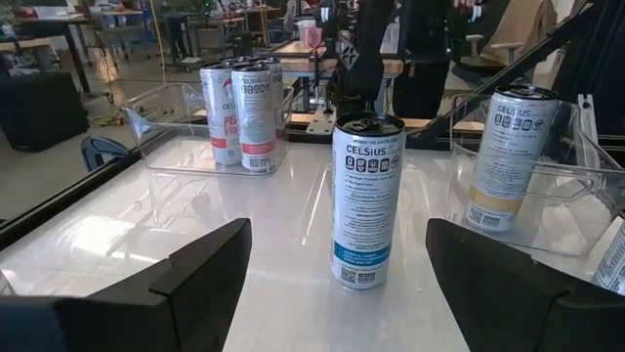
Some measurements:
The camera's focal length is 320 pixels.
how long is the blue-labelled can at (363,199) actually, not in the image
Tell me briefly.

I'd say 161 mm.

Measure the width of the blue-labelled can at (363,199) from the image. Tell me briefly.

53 mm

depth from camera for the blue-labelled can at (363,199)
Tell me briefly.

The camera is 252 mm from the blue-labelled can at (363,199).

